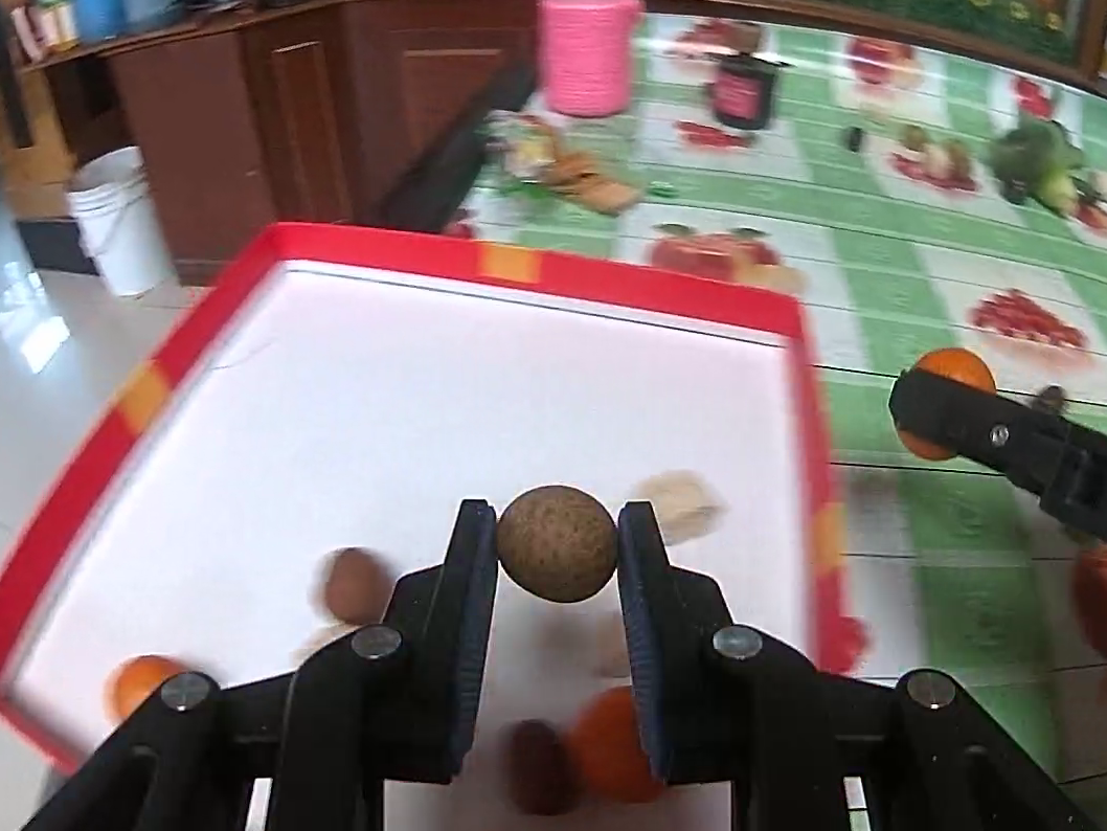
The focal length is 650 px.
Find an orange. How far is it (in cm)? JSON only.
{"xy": [606, 751], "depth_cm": 13.5}
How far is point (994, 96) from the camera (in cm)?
55.2
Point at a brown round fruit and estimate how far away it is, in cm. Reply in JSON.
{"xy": [554, 530], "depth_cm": 11.4}
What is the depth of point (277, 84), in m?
1.277
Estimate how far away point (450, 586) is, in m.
0.093
